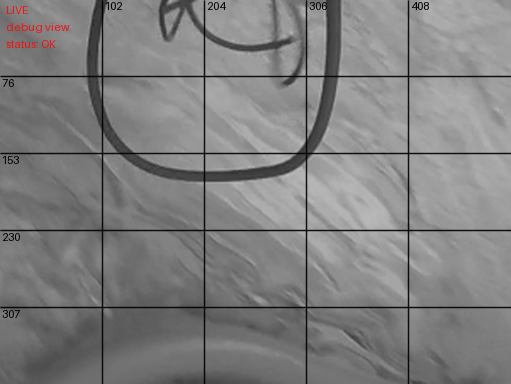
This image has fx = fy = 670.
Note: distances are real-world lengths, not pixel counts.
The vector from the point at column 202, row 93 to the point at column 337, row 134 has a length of 6.2 cm.
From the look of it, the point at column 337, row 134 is 29.2 cm from the camera.
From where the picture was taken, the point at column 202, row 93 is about 27.1 cm away.
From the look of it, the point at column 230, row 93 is 27.4 cm from the camera.
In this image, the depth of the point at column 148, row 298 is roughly 29.1 cm.
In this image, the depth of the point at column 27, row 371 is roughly 28.6 cm.
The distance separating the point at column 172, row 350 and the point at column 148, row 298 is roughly 10.1 cm.
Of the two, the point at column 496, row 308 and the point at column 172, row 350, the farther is the point at column 496, row 308.
